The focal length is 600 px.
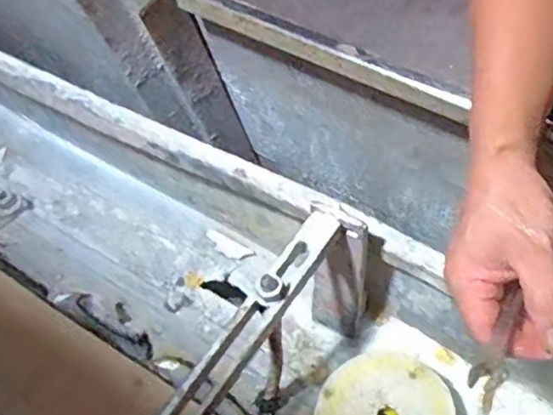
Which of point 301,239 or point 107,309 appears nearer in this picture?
point 301,239

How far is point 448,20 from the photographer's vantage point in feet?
5.881

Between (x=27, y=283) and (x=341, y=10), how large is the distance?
1.463 m

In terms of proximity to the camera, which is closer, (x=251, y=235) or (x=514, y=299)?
(x=514, y=299)

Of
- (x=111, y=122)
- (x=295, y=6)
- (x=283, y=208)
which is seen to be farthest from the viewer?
(x=295, y=6)

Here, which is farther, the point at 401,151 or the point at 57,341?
the point at 57,341

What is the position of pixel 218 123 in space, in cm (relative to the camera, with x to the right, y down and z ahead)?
(-6.1, -9.1, 68.4)

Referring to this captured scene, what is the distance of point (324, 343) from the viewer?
60.0cm

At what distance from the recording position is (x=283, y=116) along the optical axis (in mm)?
642

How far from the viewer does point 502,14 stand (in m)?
0.359

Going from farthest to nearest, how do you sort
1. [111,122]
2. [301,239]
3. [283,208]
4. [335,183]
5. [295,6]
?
[295,6]
[335,183]
[111,122]
[283,208]
[301,239]

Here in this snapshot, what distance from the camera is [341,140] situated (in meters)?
0.613

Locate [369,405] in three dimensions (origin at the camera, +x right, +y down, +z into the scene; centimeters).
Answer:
(8.1, 17.3, 51.4)

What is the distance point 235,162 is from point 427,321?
235 mm

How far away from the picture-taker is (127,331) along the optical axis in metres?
0.637

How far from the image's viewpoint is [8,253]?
2.370 feet

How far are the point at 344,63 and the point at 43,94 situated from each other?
0.338 metres

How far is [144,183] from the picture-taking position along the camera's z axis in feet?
2.446

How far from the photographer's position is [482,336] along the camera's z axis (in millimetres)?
348

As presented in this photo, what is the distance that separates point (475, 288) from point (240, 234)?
35.5 cm

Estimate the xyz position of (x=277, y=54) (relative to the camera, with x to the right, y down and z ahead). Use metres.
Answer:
(0.002, -0.134, 0.538)

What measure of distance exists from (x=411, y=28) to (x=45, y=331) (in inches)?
58.86

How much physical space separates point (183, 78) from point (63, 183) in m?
0.247
